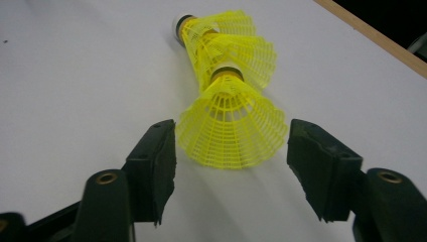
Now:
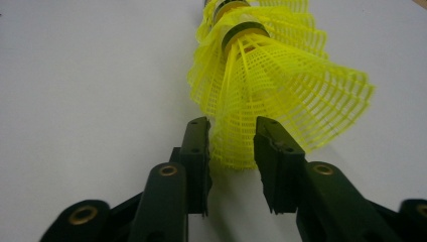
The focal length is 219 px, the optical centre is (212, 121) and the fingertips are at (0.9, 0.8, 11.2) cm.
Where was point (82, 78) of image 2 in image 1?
[78, 82]
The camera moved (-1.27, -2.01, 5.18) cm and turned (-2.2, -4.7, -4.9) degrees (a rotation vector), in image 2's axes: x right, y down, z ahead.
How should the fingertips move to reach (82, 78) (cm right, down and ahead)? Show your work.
Match in image 1: (78, 82)
Lens distortion: small
Without the rotation = (78, 82) rotated by (2.2, 4.7, 4.9) degrees = (105, 65)
Disparity in x = 105 − 82 = 23 px
Pixels from centre = 105 − 212 = -107 px
Depth = (focal length × move right − pixels from centre × move ahead) / disparity = (219 × (-1.27) − (-107) × 5.18) / 23 = (-278.13 − (-554.26)) / 23 = 276.13 / 23 = 12.0 cm
Right of the camera = (x − centre x) × depth / focal length = (82 − 212) × 12.0 / 219 = -7.1 cm
Down from the camera = (y − centre y) × depth / focal length = (78 − 121) × 12.0 / 219 = -2.4 cm
Offset = (right, down, depth) − fingertips = (-7.1, -2.4, 12.0) − (0.9, 0.8, 11.2) = (-8.0, -3.2, 0.8) cm
Between the fingers? no
